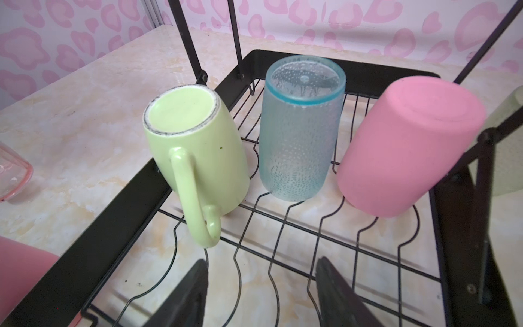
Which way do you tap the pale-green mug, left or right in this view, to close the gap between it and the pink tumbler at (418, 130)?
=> right
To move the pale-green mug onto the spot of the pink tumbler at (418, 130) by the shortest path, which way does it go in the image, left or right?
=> right
